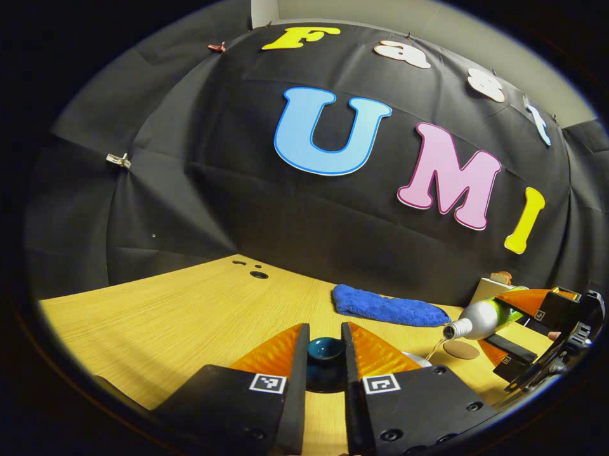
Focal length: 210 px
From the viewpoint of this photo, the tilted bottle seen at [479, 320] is 0.152 metres away.
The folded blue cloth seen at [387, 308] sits 0.418 metres from the camera.
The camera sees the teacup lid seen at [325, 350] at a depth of 0.107 metres.
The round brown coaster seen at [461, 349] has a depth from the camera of 0.243 metres.
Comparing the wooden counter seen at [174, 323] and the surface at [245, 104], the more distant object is the surface at [245, 104].
